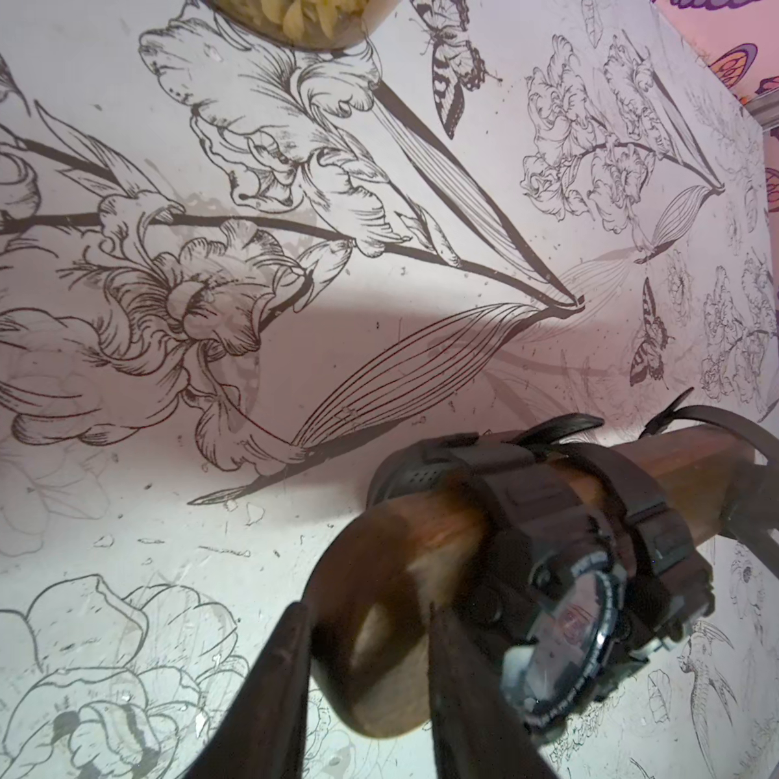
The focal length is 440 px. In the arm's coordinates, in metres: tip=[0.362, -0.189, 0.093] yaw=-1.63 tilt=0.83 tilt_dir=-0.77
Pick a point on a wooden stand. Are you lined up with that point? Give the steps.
Wooden stand: pixel (393, 566)
Where the gripper would land if it went straight down: (375, 629)
Error right in the image ≈ -0.001 m
Error up in the image ≈ 0.014 m
Image right, in the arm's axes = (cos(yaw), sin(yaw)) = (cos(-1.63), sin(-1.63)) = (-0.059, -0.998)
Image up, in the arm's axes = (-sin(yaw), cos(yaw)) = (0.998, -0.059)
Move = error right × image right + error up × image up = -0.001 × (-0.059, -0.998) + 0.014 × (0.998, -0.059) = (0.014, 0.000) m
New position = tip + move = (0.362, -0.189) + (0.014, 0.000) = (0.376, -0.189) m
Length of the move = √(0.014² + 0.000²) = 0.014 m
Lined up (within 0.02 m)? 0.014 < 0.02, so yes
